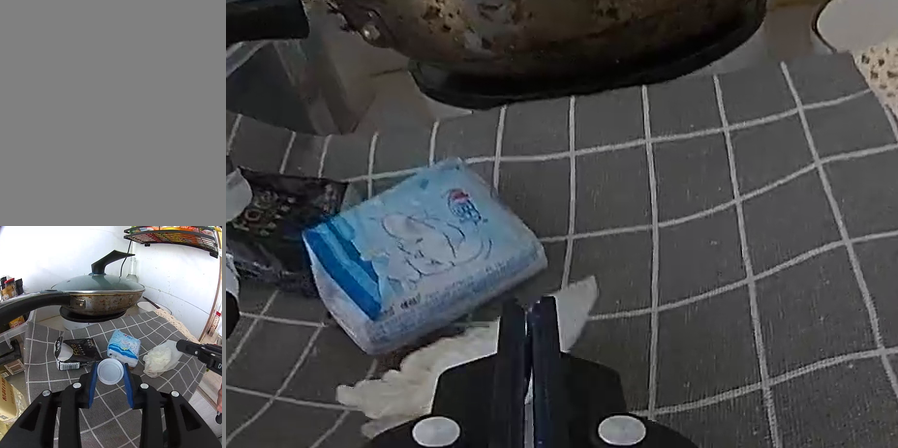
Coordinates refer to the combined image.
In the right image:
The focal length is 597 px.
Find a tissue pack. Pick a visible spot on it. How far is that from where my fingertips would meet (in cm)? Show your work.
Where the fingertips would meet: at (531, 323), depth: about 12.9 cm
Tissue pack: at (422, 272), depth: about 19.6 cm
Forward = object depth - fingertip depth = 19.6 - 12.9 = 6.7 cm
Right of the fingertips: about -3.6 cm
Down from the fingertips: about 0.1 cm
Distance = sqrt(forward^2 + right^2 + down^2) = sqrt(6.7^2 + (-3.6)^2 + 0.1^2) = 7.6 cm
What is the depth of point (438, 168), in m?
0.236
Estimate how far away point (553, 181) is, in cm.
24.8
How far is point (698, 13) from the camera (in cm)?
26.5
